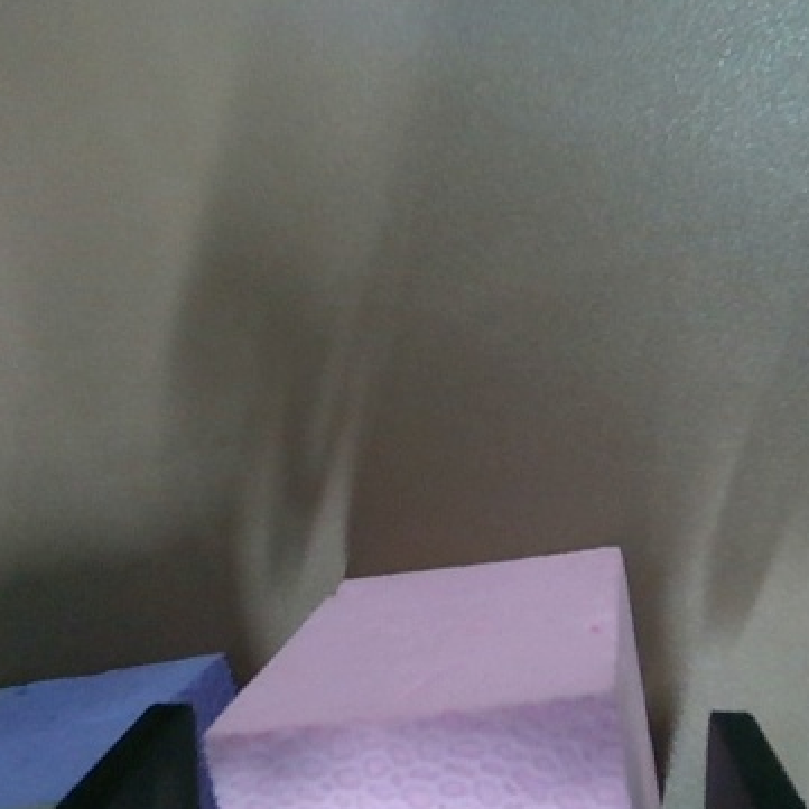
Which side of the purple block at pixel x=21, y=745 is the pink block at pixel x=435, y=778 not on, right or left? Left
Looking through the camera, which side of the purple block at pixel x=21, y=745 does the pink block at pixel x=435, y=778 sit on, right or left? Right
